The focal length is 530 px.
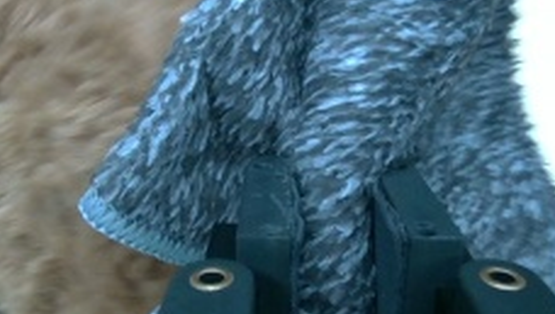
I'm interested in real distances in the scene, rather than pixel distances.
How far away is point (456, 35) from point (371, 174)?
0.034 metres

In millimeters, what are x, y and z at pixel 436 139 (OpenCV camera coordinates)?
(39, -4, 128)

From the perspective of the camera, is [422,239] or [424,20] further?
[424,20]

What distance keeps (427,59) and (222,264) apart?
2.24 inches

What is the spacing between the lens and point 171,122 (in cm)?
10.3

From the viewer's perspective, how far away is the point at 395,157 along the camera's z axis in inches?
3.98

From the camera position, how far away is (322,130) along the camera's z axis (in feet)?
0.323

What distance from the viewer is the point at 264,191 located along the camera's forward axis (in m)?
0.090

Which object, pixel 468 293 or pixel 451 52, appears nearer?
pixel 468 293

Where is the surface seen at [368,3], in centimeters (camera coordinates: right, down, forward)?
(1.8, -3.0, 10.4)

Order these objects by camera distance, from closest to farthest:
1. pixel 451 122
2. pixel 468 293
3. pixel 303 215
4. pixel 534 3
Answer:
pixel 468 293, pixel 303 215, pixel 451 122, pixel 534 3

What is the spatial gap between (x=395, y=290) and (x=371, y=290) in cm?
1.1

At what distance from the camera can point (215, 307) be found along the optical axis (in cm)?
6.7

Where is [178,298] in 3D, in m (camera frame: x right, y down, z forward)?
(-0.013, 0.018, 0.068)

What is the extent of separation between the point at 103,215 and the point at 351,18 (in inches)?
2.45

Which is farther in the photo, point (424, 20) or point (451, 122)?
point (451, 122)

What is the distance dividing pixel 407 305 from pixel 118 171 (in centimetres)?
6.0

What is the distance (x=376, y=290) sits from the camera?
9.1 cm

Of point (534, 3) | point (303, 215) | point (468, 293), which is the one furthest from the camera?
point (534, 3)

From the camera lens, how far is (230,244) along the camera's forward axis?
0.089m

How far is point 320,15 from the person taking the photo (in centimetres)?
10.8

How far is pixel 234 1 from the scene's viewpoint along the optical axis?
102 millimetres

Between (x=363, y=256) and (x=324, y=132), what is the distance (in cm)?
2.4
